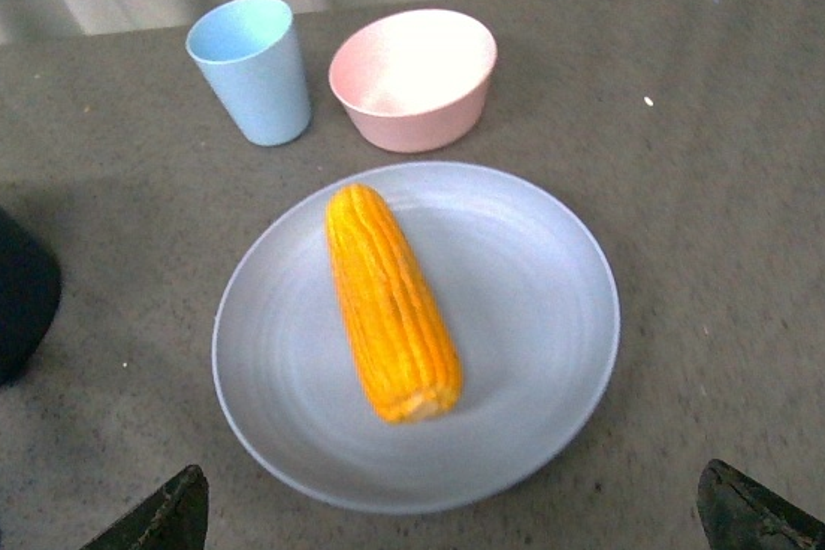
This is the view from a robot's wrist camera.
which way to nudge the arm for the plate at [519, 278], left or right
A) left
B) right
B
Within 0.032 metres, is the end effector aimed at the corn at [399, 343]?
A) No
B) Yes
A
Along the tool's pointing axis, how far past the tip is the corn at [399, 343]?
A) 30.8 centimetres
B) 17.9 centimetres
B
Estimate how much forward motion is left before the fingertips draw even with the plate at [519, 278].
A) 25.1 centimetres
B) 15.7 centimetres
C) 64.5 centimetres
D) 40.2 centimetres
A
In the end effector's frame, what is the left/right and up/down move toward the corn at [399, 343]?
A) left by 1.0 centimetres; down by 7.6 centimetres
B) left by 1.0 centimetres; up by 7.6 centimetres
A
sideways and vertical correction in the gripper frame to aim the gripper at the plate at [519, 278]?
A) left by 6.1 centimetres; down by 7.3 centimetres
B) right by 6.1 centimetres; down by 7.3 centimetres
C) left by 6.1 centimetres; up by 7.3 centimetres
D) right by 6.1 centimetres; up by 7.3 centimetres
B
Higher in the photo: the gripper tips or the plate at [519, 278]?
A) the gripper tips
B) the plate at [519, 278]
B
